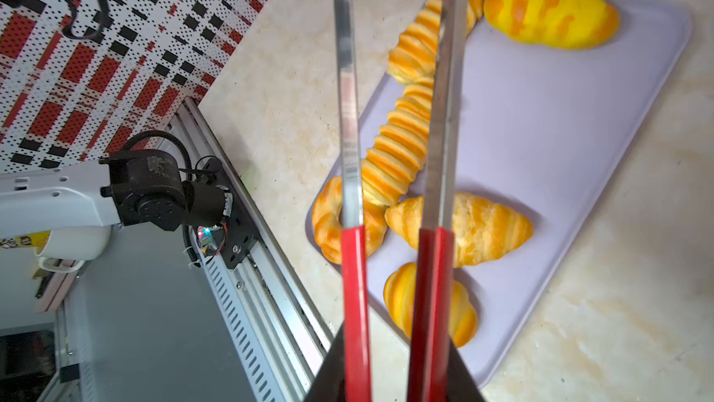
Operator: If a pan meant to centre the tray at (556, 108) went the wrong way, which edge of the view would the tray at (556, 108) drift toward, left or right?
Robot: right
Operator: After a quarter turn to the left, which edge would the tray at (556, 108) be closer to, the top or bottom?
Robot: top
